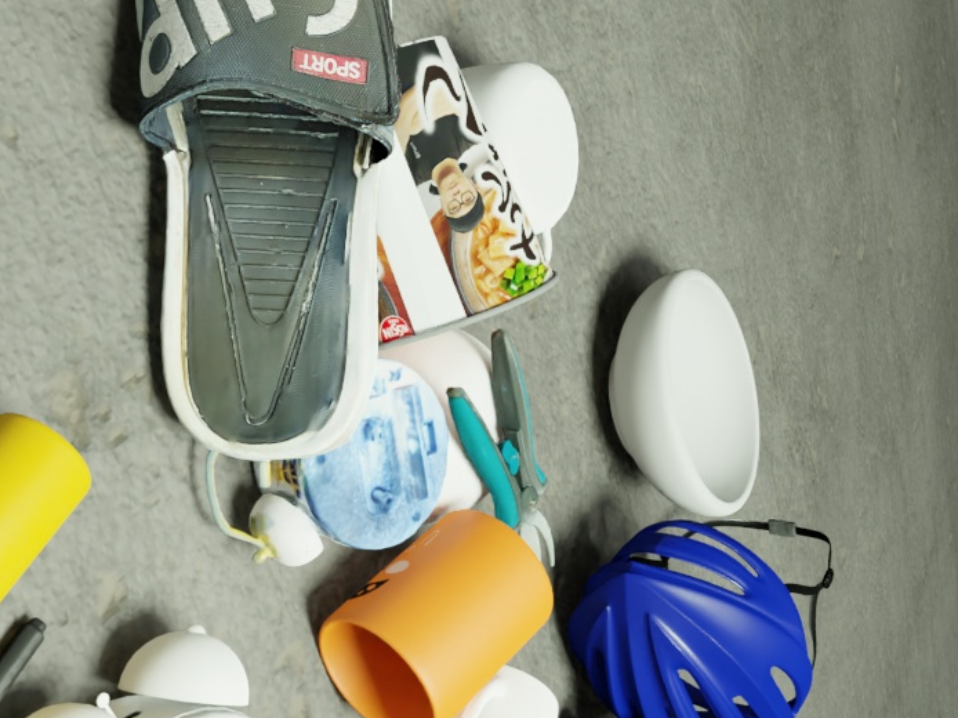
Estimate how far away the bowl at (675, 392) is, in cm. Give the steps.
Edge pixels: (668, 273), (716, 517)
True size across the line of sight ≈ 17.9 cm
Size in the image = √((716 - 668)² + (517 - 273)²) = 249 px
Focal length ≈ 1270 px
Distance from the camera = focal length × true size / size in the image = 1270 × 17.9 / 249 = 91.3 cm
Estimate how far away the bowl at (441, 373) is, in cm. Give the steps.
Edge pixels: (431, 334), (487, 507)
True size across the line of sight ≈ 9.8 cm
Size in the image = √((487 - 431)² + (507 - 334)²) = 182 px
Distance from the camera = focal length × true size / size in the image = 1270 × 9.8 / 182 = 68.4 cm
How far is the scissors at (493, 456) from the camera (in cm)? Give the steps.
Edge pixels: (496, 331), (550, 573)
True size across the line of sight ≈ 13.1 cm
Size in the image = √((550 - 496)² + (573 - 331)²) = 248 px
Distance from the camera = focal length × true size / size in the image = 1270 × 13.1 / 248 = 67.1 cm
